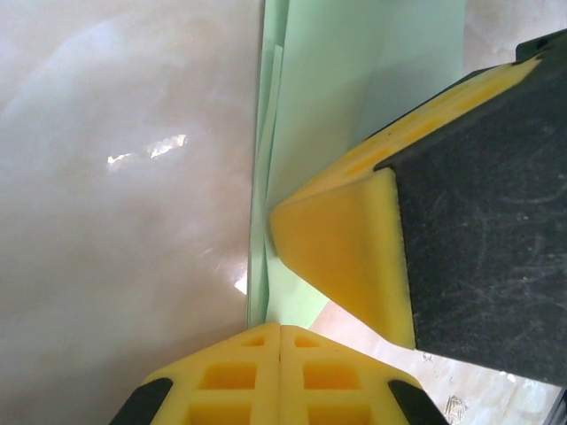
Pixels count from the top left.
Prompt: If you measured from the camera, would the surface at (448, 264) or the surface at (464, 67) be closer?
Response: The closer one is the surface at (448, 264).

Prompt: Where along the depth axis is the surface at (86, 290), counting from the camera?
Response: Roughly 68 millimetres.

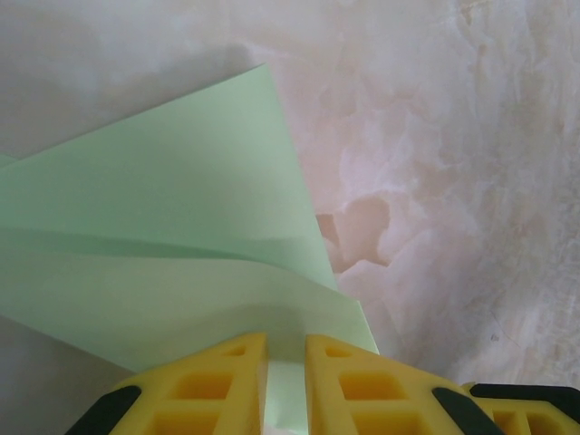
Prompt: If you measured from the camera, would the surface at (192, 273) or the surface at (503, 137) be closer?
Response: The closer one is the surface at (192, 273).

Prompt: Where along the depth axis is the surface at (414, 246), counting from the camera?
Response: Roughly 150 millimetres.

